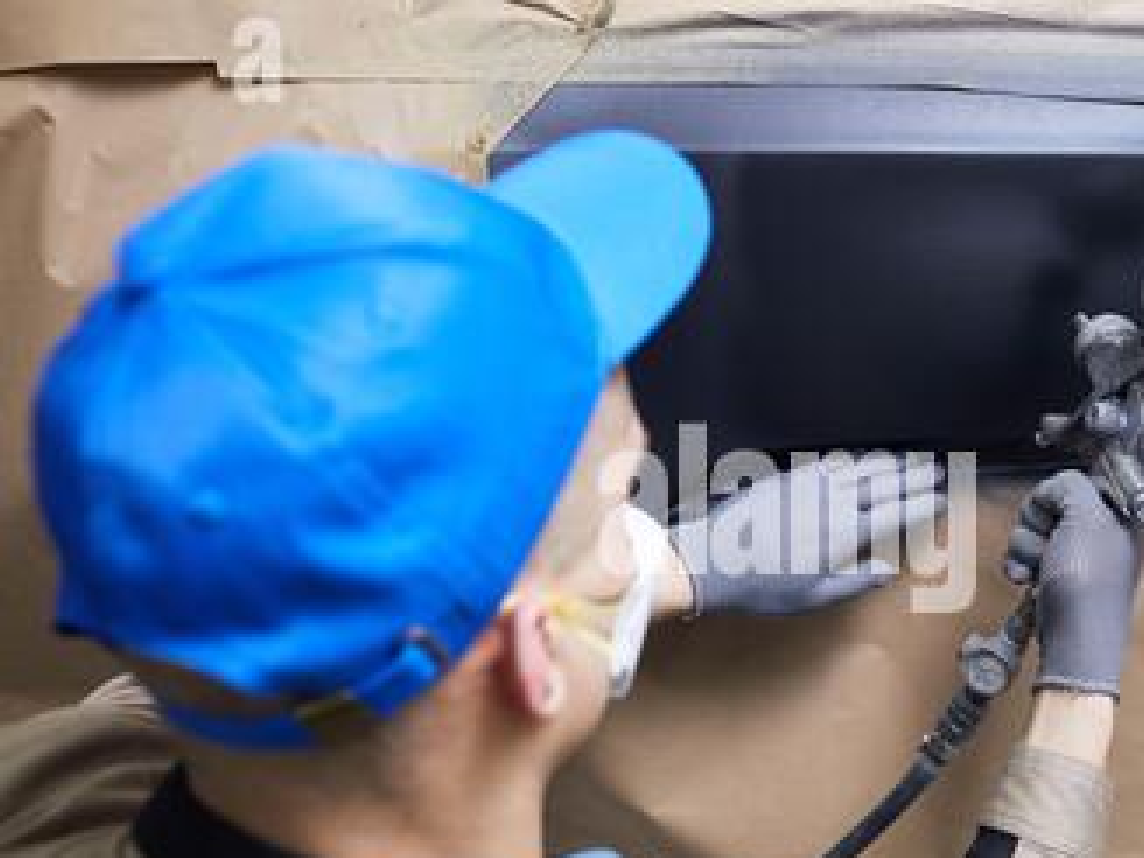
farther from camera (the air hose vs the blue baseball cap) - the air hose
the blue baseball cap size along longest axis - 1 ft
